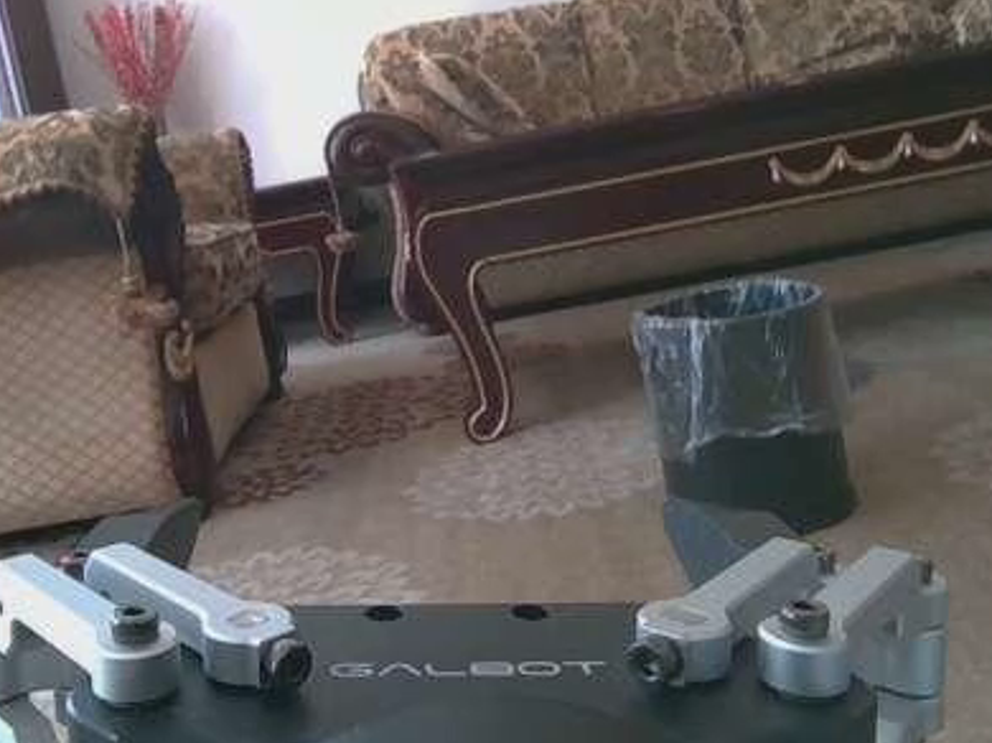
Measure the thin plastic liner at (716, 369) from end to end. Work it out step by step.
Physical size ~ 21.1 cm
Endpoints: (647, 383), (834, 346)
Apparent size = sqrt((834 - 647)**2 + (383 - 346)**2) = 191 px
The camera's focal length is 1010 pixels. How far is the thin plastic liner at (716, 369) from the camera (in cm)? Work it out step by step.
Depth = focal length * physical size / apparent size = 1010 * 21.1 / 191 = 111.6 cm
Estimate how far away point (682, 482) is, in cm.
118.8
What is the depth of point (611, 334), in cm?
241.2
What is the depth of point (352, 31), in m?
3.697
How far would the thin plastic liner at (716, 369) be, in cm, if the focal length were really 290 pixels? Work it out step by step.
Depth = focal length * physical size / apparent size = 290 * 21.1 / 191 = 32.0 cm
